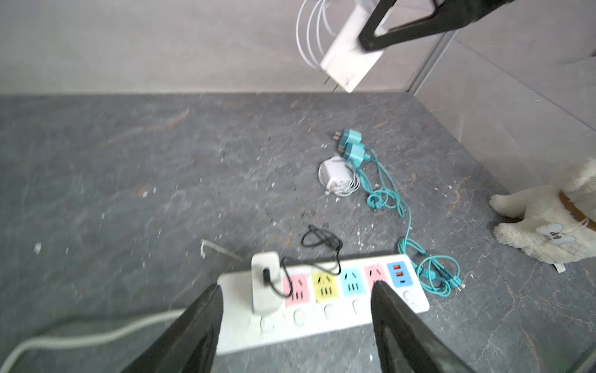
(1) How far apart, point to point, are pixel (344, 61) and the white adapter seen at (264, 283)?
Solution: 23.3 centimeters
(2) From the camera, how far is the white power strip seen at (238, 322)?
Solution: 25.0 centimeters
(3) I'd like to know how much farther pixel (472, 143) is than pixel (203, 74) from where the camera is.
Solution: 14.4 centimeters
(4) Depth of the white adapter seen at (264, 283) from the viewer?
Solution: 22.7 centimeters
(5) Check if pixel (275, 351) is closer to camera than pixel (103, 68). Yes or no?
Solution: yes
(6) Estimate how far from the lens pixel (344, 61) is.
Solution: 21.0 centimeters
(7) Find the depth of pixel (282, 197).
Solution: 40.1 centimeters
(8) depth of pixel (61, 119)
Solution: 40.0 centimeters
